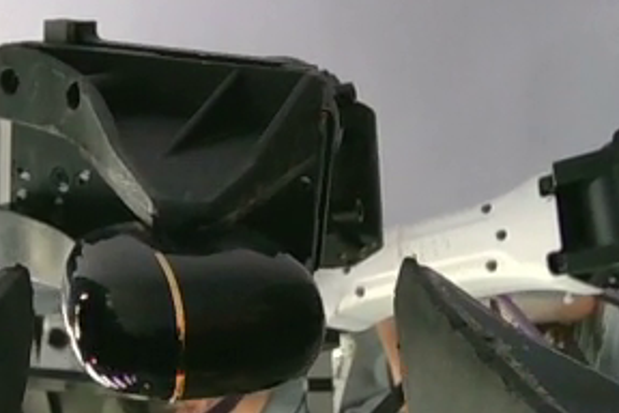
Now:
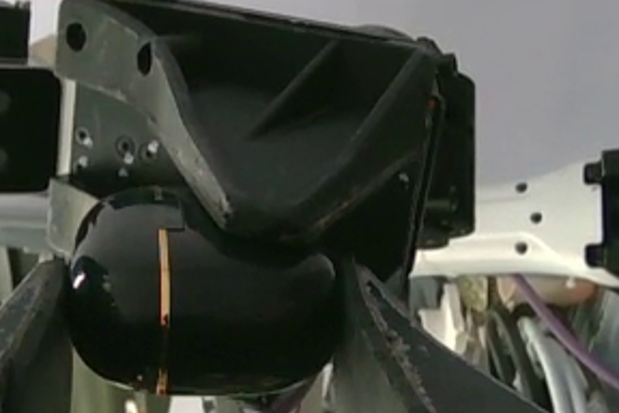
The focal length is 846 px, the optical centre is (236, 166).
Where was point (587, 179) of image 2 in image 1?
[543, 192]
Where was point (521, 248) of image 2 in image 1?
[491, 266]
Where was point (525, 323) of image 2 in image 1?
hidden
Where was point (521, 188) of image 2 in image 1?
[485, 209]
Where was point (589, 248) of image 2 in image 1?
[551, 256]
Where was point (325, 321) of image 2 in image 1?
moved
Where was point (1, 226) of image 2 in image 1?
hidden
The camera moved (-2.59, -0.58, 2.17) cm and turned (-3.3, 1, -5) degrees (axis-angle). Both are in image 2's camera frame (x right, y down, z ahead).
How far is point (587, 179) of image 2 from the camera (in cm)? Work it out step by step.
Same point in image 1: (543, 192)
Lens distortion: small
Corrected for the turn = (543, 192) rotated by (3.3, -1, 5) degrees = (525, 169)
Shift in x = 525 - 587 = -62 px
Pixels from centre = 525 - 236 = 289 px
Depth = (focal length × move right - pixels from centre × move ahead) / shift = (846 × (-2.59) - 289 × 2.17) / (-62) = (-2191.14 - 627.13) / (-62) = -2818.27 / (-62) = 45.5 cm
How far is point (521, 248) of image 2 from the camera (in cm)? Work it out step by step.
Same point in image 1: (491, 266)
Lens distortion: small
Corrected for the turn = (491, 266) rotated by (3.3, -1, 5) degrees = (466, 237)
Shift in x = 466 - 521 = -55 px
Pixels from centre = 466 - 236 = 230 px
Depth = (focal length × move right - pixels from centre × move ahead) / shift = (846 × (-2.59) - 230 × 2.17) / (-55) = (-2191.14 - 499.1) / (-55) = -2690.24 / (-55) = 48.9 cm
